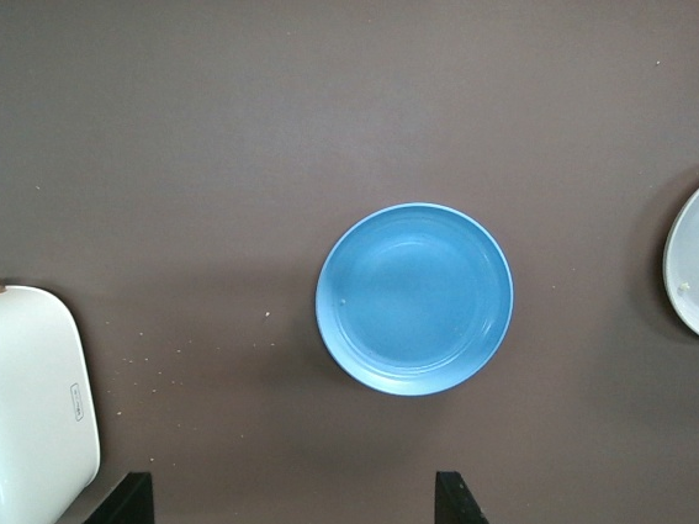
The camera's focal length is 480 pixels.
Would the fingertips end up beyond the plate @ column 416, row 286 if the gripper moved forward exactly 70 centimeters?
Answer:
yep
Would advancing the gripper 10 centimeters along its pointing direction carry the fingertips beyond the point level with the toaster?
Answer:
nope
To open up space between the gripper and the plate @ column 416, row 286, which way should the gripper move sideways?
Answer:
left
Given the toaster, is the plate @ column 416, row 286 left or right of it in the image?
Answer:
right
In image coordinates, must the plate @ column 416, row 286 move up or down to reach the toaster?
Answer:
down
